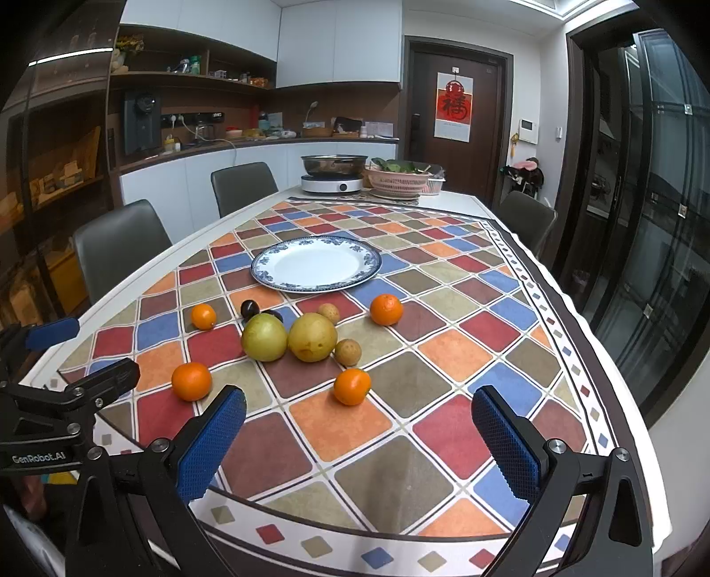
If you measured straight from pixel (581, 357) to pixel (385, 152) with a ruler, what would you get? 202.8 centimeters
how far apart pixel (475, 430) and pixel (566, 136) 214.9 centimeters
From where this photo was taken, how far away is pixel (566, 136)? 123.3 centimeters
